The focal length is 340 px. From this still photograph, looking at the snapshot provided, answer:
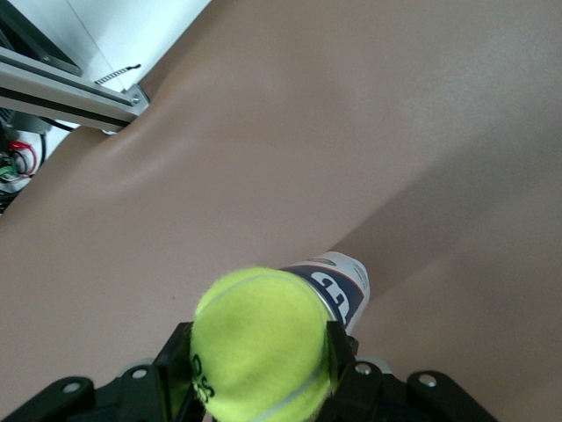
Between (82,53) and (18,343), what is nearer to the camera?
(82,53)

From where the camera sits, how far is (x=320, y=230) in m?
0.402

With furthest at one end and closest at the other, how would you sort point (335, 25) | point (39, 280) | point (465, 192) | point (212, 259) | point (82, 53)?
1. point (39, 280)
2. point (82, 53)
3. point (212, 259)
4. point (335, 25)
5. point (465, 192)

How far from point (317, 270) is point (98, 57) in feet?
1.513

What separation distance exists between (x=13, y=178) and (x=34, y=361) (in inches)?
11.58

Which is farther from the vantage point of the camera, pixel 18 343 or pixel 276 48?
pixel 18 343

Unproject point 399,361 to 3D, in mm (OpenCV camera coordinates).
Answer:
(133, 171, 386)

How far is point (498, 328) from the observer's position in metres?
0.357

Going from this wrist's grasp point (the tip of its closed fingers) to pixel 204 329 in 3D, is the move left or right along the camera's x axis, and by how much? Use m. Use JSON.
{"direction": "left", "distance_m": 0.021}

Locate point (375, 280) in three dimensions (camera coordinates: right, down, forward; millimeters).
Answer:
(106, 78, 389)

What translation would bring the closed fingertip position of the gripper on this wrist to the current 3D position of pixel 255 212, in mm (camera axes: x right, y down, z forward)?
(-23, -60, 259)

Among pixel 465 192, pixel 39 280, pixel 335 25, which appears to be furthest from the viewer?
pixel 39 280

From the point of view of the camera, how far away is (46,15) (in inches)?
19.92

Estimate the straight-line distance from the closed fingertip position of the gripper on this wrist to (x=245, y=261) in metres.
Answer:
0.269

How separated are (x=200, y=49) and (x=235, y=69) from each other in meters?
0.057

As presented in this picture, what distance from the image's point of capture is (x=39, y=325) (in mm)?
532

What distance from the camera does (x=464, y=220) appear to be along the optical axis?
0.360 meters

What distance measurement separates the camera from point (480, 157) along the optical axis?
352 mm

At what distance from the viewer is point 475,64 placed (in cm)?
34.8

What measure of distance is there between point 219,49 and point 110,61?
0.579ft

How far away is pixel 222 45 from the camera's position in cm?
42.1

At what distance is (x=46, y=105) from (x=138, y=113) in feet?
0.397

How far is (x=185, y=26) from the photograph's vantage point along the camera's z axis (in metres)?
0.437

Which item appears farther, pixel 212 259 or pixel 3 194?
pixel 3 194

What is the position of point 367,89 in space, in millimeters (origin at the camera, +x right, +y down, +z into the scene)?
(94, -137, 378)

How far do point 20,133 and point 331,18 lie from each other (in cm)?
50.0

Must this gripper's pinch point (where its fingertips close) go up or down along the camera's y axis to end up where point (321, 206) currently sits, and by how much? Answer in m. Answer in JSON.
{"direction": "up", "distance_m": 0.067}
